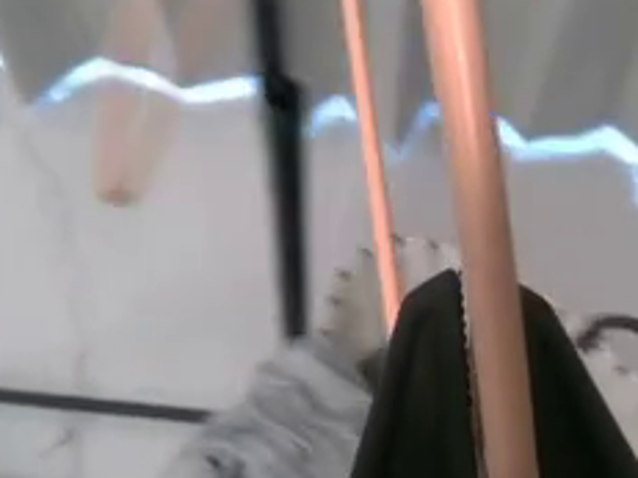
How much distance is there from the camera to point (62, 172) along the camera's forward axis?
1.452 metres

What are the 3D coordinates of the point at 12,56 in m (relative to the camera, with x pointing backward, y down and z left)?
(-1.456, -0.277, 0.468)

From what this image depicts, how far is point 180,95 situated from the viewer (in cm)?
152.9

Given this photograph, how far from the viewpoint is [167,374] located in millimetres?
1258

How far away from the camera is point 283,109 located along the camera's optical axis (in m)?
0.549

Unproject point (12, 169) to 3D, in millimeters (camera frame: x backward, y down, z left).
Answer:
(-1456, -104, 474)

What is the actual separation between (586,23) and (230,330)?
65.6 cm

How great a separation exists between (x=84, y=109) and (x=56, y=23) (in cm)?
14.1

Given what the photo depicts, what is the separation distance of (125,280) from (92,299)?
55 millimetres

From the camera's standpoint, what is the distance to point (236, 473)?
73.2 centimetres

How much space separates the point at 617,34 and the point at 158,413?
82.5 cm

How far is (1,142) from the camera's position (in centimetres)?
148.7

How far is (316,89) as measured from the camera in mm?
1417

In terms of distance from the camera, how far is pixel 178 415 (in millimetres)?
1217

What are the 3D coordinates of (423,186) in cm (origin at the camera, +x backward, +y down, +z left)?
(-143.4, -8.1, -16.9)

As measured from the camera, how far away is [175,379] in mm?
1254
